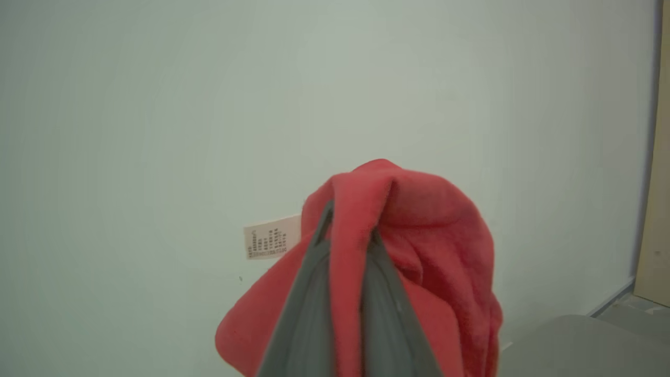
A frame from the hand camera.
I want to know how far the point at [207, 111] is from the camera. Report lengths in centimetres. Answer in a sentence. In this image, the depth of the point at [207, 111] is roughly 37.3 cm.
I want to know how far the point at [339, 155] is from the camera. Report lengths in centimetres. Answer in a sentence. In this image, the depth of the point at [339, 155] is roughly 46.7 cm.
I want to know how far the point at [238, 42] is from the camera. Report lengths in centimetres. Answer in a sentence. In this image, the depth of the point at [238, 42] is roughly 39.8 cm.
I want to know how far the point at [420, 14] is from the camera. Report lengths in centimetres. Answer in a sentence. In this image, the depth of the point at [420, 14] is roughly 50.9 cm.
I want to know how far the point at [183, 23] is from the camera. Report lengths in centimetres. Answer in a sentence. In this image, the depth of the point at [183, 23] is roughly 37.6 cm.
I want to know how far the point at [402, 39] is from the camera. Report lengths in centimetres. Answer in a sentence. In this image, the depth of the point at [402, 39] is roughly 49.6 cm.
